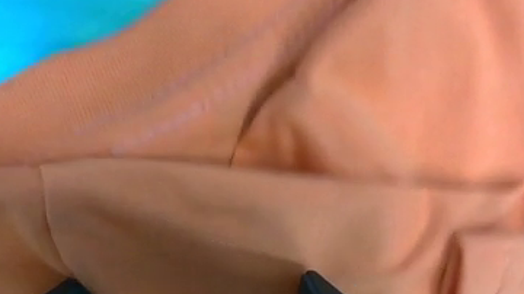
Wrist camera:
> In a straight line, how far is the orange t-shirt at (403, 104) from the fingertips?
7.2 centimetres
